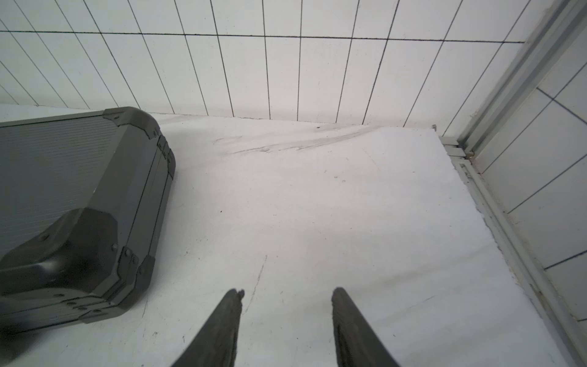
Q: Sideways, where's the case compared to the fingertips? Reply in plain English.
A: The horizontal offset in the image from the tool tip to the case is 14.0 centimeters left.
Q: Looking down the gripper's axis, how far ahead of the tips is the case? Reply in plain English.
A: Counting only the direction the gripper points, the case is ahead of the jaw tips by 4.9 centimeters.
